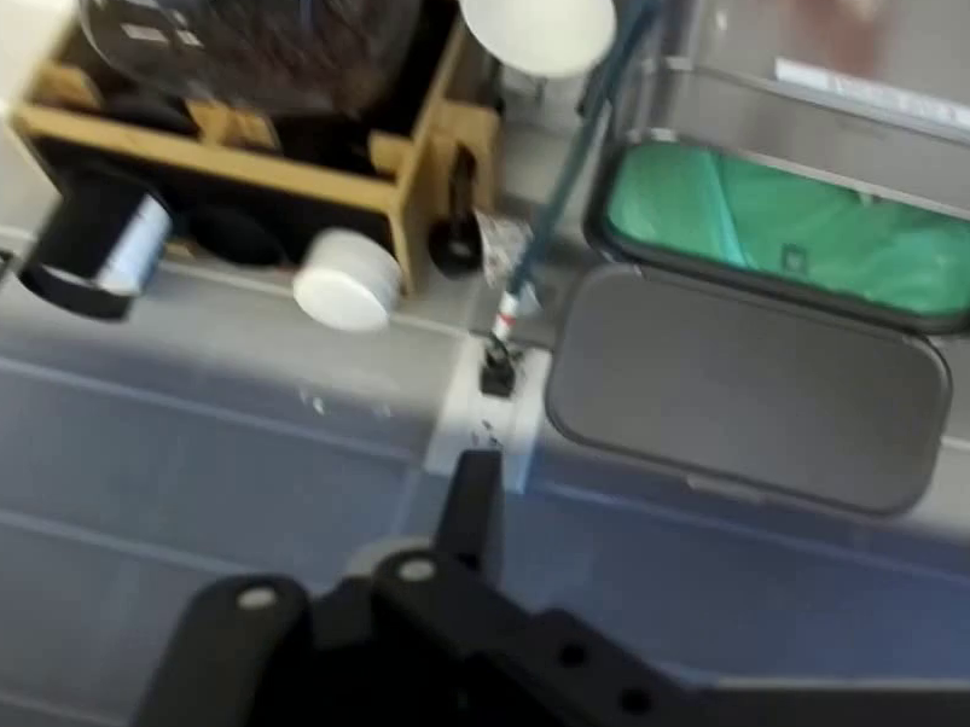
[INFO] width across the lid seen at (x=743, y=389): 0.114 metres
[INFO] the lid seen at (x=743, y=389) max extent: 0.229 metres
